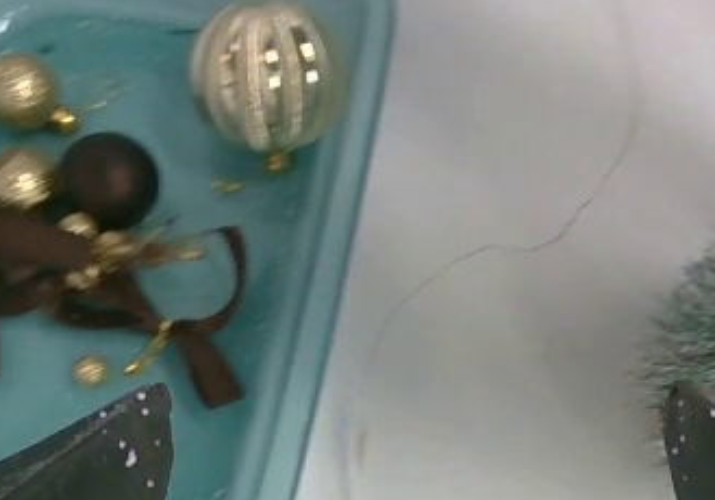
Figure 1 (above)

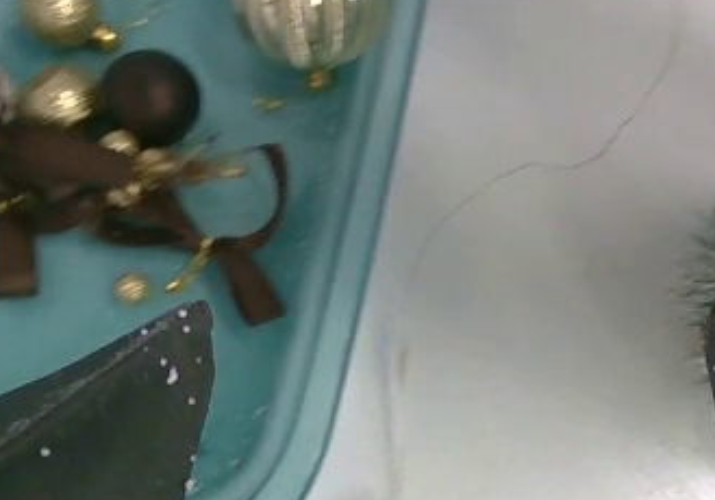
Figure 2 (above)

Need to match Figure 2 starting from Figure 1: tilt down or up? down
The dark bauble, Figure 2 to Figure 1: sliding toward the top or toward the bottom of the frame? toward the bottom
